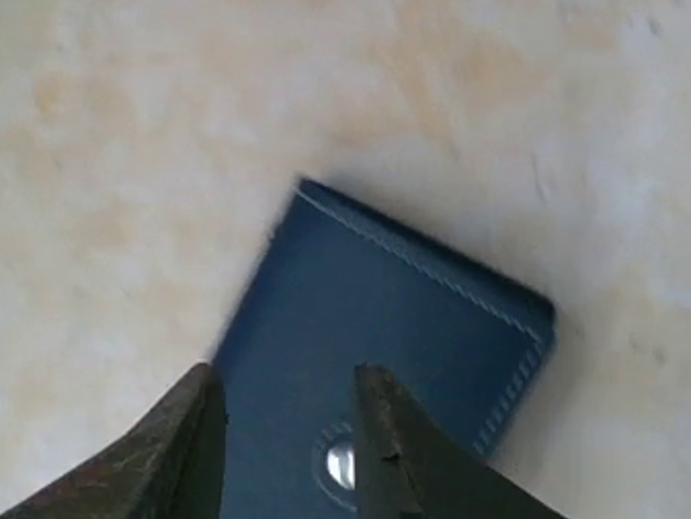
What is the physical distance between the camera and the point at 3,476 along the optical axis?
276mm

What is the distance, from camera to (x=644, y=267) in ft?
0.675

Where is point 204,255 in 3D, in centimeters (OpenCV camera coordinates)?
(-4.0, -0.1, 25.1)

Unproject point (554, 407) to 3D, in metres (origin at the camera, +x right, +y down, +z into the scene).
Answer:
(0.049, 0.035, 0.212)

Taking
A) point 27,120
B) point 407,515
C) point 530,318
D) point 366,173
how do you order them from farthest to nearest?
point 27,120, point 366,173, point 530,318, point 407,515

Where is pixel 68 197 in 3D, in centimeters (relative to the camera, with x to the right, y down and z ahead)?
(-8.5, -1.9, 27.0)

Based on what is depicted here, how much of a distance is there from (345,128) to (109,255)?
3.26 inches

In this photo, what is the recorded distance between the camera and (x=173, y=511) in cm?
8.9

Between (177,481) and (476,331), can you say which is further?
(476,331)

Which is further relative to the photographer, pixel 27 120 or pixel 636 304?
pixel 27 120

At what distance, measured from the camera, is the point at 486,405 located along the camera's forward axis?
0.201 meters

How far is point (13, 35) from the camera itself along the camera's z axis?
28.1 centimetres

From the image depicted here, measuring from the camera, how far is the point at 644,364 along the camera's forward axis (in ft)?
0.673

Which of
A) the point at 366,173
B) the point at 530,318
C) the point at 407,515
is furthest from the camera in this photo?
the point at 366,173

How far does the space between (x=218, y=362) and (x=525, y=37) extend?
0.112 meters

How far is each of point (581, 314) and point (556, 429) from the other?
2.8cm

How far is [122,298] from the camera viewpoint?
261mm

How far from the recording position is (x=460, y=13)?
8.83 inches

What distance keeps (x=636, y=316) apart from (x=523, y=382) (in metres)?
0.032

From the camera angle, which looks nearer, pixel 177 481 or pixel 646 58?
pixel 177 481

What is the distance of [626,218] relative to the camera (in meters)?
0.208

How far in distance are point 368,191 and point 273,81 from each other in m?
0.042

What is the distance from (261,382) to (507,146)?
0.276 ft
